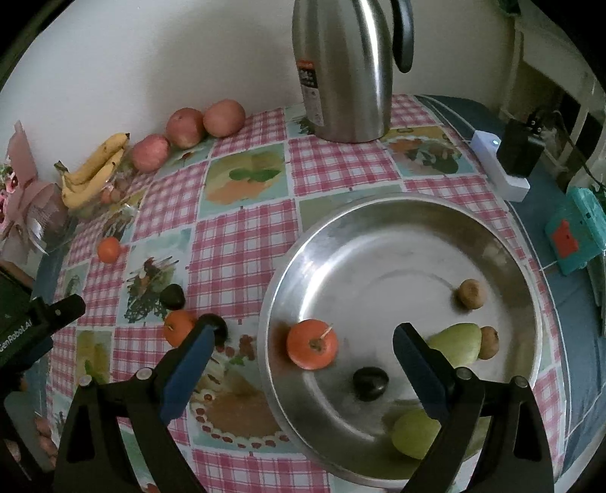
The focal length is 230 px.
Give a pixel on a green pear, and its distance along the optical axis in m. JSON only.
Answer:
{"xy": [415, 434], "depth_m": 0.102}

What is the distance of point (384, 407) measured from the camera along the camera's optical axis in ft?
0.460

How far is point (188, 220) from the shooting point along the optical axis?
26.1 centimetres

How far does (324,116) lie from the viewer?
0.840 ft

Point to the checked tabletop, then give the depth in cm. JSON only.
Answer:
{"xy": [242, 243], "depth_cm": 22.9}

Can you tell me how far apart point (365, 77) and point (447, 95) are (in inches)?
12.03

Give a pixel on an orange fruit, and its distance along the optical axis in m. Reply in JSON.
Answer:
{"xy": [178, 327], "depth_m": 0.169}

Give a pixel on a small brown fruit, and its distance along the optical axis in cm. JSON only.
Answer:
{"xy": [489, 342], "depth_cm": 12.5}

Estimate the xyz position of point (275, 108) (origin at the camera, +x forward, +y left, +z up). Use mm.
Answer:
(363, 50, 283)

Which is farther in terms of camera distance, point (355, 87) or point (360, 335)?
point (355, 87)

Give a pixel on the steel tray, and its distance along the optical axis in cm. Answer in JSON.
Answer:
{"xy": [379, 212], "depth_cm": 19.0}

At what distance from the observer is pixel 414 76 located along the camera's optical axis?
0.301 m

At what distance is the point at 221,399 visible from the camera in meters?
0.162

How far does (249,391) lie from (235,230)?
0.527ft

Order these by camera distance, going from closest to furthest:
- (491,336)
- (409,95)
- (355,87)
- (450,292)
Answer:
(491,336)
(450,292)
(355,87)
(409,95)

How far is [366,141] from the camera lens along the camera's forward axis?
0.273m

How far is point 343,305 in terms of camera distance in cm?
18.3

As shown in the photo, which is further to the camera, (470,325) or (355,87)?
(355,87)

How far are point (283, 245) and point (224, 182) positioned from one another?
5.23 inches

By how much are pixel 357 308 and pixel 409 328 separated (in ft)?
0.273

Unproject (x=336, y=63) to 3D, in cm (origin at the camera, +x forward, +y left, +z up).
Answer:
(18.5, -3.7, 21.7)

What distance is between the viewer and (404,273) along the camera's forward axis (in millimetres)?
186

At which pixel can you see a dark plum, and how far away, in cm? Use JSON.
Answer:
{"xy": [370, 383], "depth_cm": 13.5}
